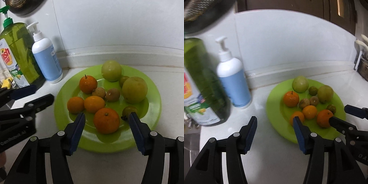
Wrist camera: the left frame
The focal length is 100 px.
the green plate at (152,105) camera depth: 175 mm
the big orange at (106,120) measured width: 40 mm
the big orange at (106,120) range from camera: 140 mm
